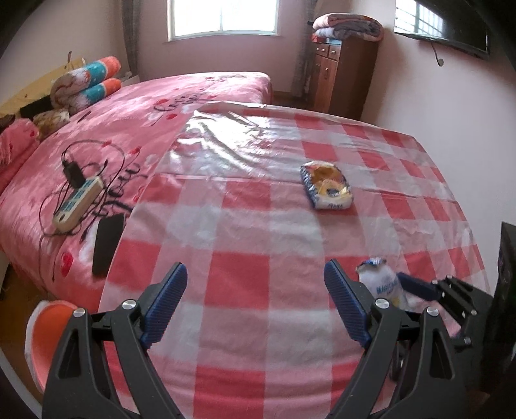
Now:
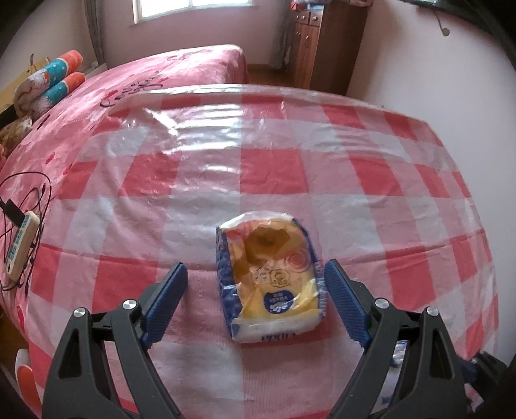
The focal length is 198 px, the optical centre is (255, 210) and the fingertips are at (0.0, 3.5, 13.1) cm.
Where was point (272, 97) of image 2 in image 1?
[312, 117]
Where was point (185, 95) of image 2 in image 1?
[260, 109]
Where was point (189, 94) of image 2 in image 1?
[262, 109]
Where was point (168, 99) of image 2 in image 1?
[248, 110]
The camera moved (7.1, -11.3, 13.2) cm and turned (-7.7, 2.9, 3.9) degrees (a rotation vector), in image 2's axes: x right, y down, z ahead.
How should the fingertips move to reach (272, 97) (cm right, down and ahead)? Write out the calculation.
Match in image 1: (312, 117)
Lens distortion: too large to triangulate
Estimated depth ≈ 24.0 cm
Right of the camera ≈ 2.4 cm
Down from the camera ≈ -15.6 cm
Offset = (right, down, depth) - fingertips = (2.4, -15.6, 24.0) - (0.0, 3.5, 13.1) = (2.4, -19.1, 10.9) cm
If I closed now, would that point be between the fingertips? no
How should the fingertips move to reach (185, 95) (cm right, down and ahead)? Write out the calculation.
Match in image 1: (260, 109)
Lens distortion: too large to triangulate
Estimated depth ≈ 23.3 cm
Right of the camera ≈ -9.8 cm
Down from the camera ≈ -16.3 cm
Offset = (right, down, depth) - fingertips = (-9.8, -16.3, 23.3) - (0.0, 3.5, 13.1) = (-9.8, -19.8, 10.2) cm
If I closed now, would that point be between the fingertips? no
